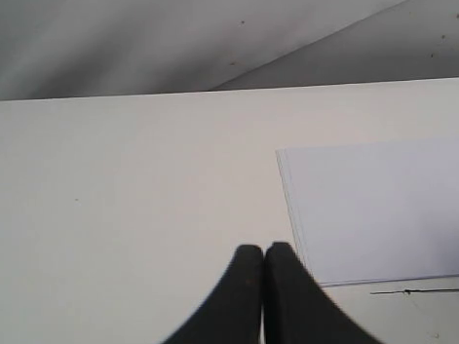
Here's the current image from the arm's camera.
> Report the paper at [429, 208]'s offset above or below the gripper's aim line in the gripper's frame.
Down: 11.8 centimetres
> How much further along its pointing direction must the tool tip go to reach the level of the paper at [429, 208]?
30.4 centimetres
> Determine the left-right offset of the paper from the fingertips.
Right: 15.5 centimetres
